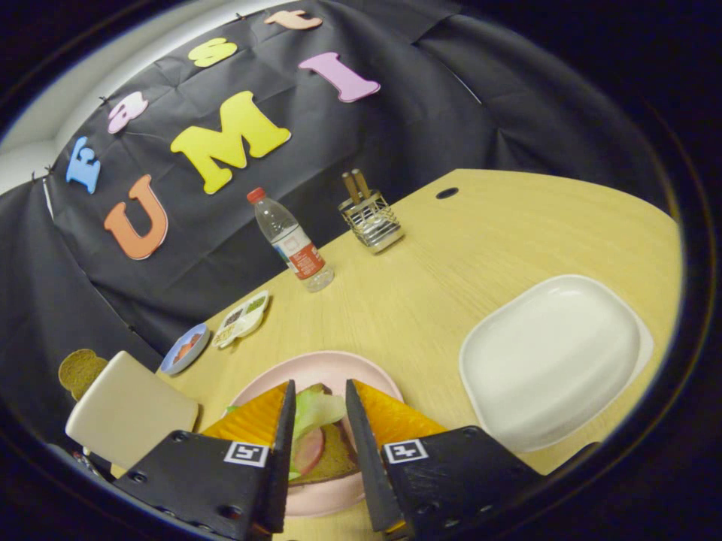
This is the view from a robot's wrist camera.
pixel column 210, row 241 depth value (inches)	27.7
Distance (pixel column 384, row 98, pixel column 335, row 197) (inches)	18.8
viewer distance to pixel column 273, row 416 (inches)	3.5
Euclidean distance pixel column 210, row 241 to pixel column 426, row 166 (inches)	31.8
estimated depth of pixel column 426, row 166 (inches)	30.0
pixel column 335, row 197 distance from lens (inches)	29.5
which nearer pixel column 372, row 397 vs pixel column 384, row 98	pixel column 372, row 397
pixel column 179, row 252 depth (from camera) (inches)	26.8
